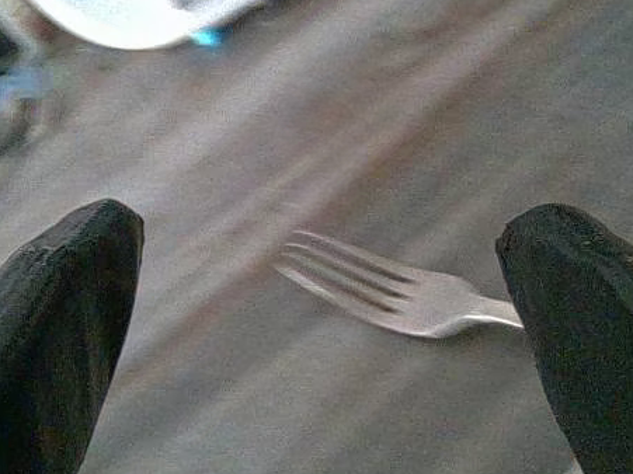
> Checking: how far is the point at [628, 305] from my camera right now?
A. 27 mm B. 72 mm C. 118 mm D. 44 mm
B. 72 mm
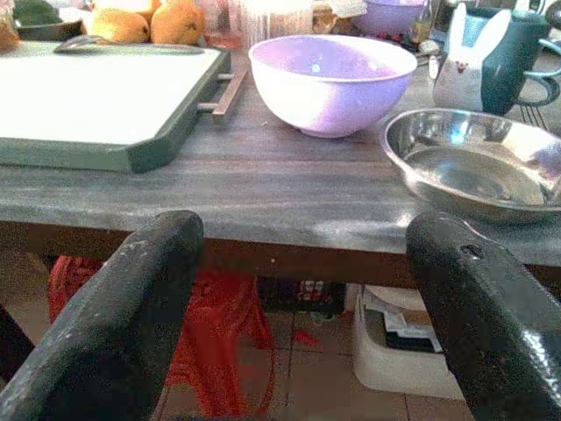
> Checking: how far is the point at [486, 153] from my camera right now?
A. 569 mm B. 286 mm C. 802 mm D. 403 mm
B. 286 mm
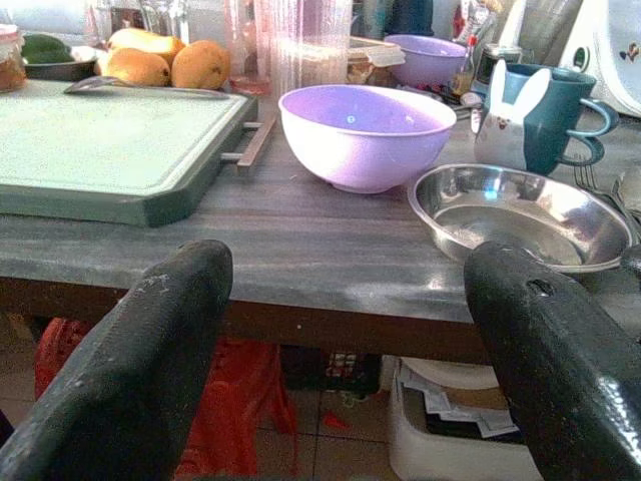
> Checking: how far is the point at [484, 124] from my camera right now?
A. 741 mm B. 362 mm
B. 362 mm
